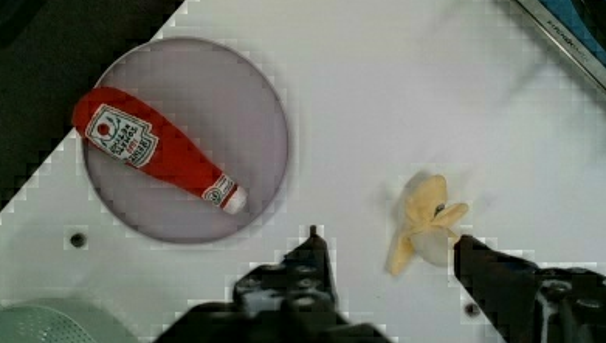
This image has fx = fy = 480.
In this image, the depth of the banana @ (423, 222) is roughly 583 mm.
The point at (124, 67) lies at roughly 574 mm from the camera.
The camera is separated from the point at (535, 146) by 605 mm.
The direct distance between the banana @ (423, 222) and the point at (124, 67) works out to 406 mm.
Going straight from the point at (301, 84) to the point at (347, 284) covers 256 mm.
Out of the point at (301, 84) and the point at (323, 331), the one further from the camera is the point at (301, 84).
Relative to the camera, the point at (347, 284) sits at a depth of 595 mm.
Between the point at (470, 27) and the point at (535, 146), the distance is 171 mm.
